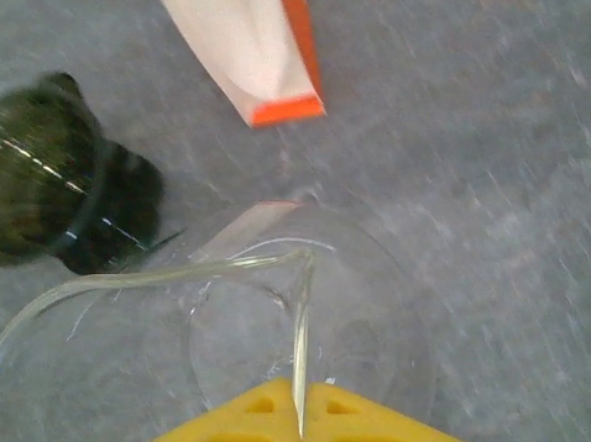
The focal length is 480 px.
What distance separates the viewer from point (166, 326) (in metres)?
0.296

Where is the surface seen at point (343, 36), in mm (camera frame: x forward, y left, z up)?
(342, -34, 131)

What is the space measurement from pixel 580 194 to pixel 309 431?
0.906 feet

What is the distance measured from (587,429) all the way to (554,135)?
6.76 inches

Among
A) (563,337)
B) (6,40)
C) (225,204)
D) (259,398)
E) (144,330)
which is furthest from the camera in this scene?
(6,40)

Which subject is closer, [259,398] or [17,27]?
[259,398]

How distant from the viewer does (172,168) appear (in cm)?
34.6

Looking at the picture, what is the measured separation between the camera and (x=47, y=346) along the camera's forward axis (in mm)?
318

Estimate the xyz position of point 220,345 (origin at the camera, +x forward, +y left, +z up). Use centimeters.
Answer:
(28.2, 4.3, -7.3)

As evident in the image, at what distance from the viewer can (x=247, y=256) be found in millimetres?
301

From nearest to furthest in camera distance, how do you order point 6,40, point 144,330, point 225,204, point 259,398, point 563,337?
point 259,398
point 563,337
point 144,330
point 225,204
point 6,40

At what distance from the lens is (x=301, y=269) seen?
28.9 cm

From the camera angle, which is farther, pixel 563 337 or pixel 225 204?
pixel 225 204

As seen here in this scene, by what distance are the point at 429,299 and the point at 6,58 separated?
0.386 metres

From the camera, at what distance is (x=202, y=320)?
0.951 ft

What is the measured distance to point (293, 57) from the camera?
0.284 m

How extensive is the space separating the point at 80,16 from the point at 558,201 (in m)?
0.385

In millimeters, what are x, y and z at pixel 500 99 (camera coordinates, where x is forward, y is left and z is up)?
(308, -132, 79)

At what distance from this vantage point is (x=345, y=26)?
344mm

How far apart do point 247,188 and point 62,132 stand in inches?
4.75

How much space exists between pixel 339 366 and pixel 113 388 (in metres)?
0.140

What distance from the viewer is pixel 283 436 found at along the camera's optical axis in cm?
7.0

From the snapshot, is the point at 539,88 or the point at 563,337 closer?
the point at 563,337
